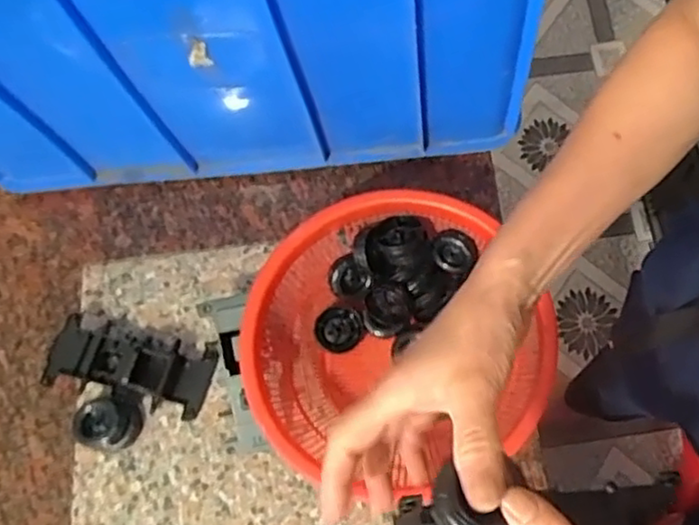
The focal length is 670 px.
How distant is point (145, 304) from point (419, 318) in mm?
283

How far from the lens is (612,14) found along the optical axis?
148.1 centimetres

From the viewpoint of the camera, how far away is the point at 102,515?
67.0 centimetres

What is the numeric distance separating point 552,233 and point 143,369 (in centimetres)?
45.4

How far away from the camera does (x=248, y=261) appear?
0.73 meters

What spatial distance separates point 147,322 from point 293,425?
189 millimetres

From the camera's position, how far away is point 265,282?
0.63 m

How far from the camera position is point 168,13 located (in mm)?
519

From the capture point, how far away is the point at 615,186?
36.3 cm

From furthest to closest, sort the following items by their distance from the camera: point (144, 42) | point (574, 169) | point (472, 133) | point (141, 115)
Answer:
point (472, 133) → point (141, 115) → point (144, 42) → point (574, 169)

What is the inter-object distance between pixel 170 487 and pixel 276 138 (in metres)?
0.35

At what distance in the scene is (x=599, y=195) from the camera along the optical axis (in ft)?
1.19

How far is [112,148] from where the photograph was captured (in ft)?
2.33

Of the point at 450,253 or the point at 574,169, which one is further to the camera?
the point at 450,253

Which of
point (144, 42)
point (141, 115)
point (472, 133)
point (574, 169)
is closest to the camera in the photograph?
point (574, 169)

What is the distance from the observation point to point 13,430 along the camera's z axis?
70.7cm

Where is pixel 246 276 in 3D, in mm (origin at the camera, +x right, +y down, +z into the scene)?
(-103, 14, 728)

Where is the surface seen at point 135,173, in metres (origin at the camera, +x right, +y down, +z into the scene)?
(-0.220, -0.096, 0.752)

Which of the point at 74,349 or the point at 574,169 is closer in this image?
the point at 574,169

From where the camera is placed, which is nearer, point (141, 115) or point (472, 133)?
point (141, 115)

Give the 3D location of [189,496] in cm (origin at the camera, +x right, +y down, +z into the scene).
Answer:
(-14.5, 21.9, 66.4)

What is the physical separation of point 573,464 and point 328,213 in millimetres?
806

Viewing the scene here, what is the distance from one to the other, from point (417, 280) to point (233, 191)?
238mm
